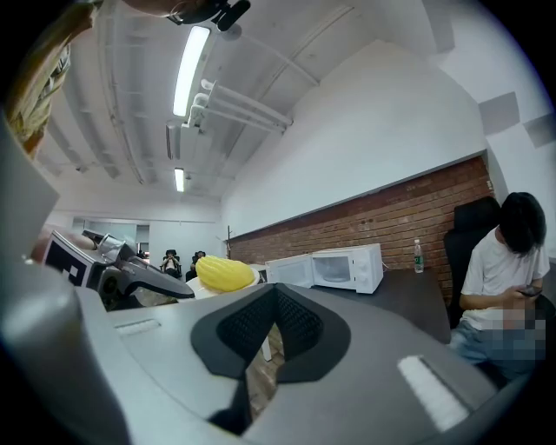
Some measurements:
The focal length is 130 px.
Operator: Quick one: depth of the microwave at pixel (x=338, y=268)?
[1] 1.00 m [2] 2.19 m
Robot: 1
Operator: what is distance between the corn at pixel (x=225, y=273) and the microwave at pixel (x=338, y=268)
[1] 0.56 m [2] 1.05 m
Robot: 2
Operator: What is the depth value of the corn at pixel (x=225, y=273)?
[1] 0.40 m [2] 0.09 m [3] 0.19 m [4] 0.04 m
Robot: 3
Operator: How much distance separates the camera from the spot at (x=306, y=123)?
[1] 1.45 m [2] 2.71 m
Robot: 1
